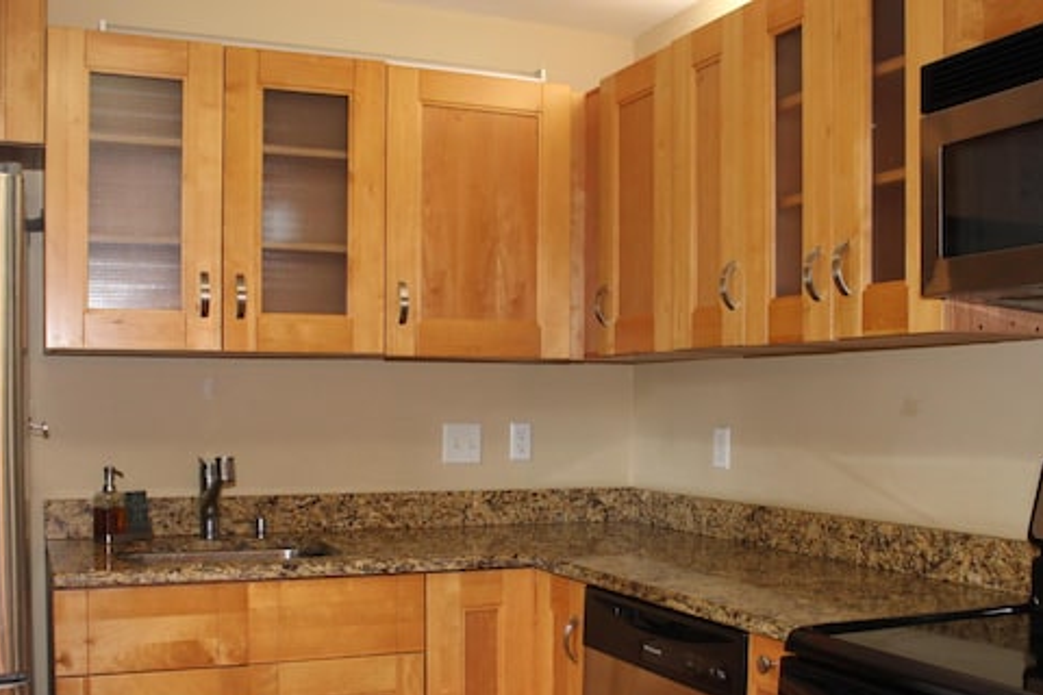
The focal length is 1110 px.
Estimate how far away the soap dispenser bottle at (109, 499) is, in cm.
276.2
